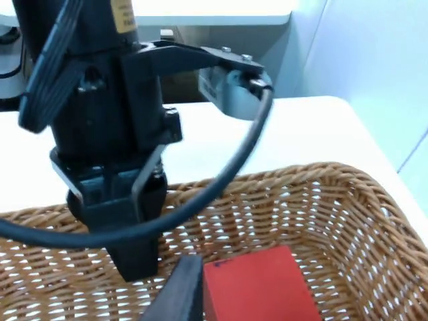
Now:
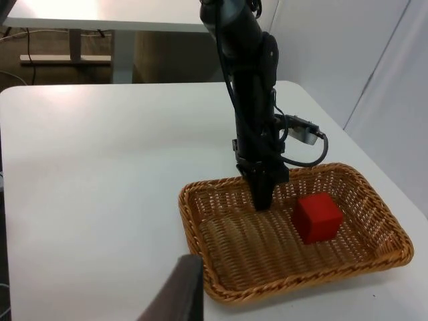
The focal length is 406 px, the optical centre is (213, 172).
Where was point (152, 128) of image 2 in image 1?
hidden
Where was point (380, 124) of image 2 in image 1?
out of view
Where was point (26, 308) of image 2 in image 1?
out of view
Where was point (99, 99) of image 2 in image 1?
hidden
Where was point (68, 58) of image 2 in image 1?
hidden
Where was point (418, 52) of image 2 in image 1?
out of view
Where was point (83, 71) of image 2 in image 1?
hidden
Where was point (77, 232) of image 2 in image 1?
out of view
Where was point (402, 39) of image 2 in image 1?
out of view
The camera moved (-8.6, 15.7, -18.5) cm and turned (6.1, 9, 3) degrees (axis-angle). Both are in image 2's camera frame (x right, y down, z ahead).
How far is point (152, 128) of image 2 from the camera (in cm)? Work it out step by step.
Match in image 1: hidden, so can't triangulate
Depth by eye ≈ 78.0 cm
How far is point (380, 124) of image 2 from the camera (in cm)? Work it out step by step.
Match in image 1: out of view, so can't triangulate
Depth by eye ≈ 83.3 cm
